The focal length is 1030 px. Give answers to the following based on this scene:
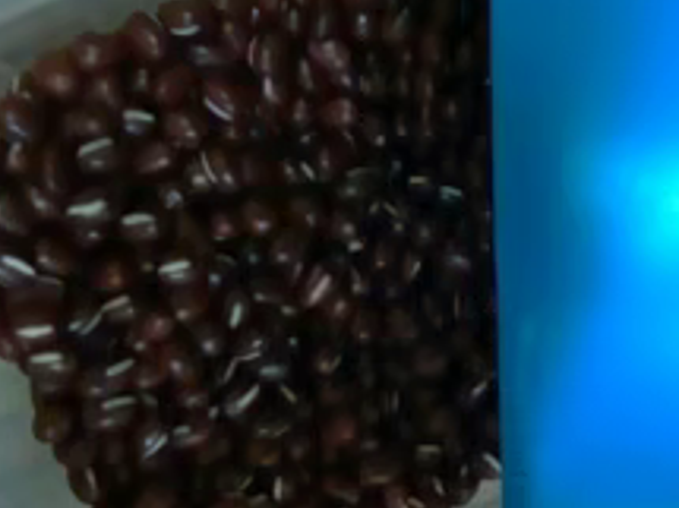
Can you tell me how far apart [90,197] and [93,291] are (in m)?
0.013

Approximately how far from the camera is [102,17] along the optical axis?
0.189m

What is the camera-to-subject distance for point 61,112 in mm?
155

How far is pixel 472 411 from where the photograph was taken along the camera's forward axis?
0.174 meters

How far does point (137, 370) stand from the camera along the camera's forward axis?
0.518ft

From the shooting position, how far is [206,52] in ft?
0.525

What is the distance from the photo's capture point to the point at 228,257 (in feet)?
0.531

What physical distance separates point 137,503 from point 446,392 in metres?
0.051

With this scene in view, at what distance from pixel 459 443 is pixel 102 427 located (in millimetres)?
57

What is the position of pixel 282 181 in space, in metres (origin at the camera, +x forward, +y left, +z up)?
(0.164, 0.008, 0.011)

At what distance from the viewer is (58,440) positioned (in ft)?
0.520

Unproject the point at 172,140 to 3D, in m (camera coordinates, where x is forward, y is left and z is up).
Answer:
(0.157, 0.023, 0.016)

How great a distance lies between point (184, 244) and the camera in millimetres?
158

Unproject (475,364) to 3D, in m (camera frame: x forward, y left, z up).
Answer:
(0.173, -0.023, -0.019)

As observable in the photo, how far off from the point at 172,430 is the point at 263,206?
3.7cm

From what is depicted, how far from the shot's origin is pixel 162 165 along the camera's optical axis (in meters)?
0.156
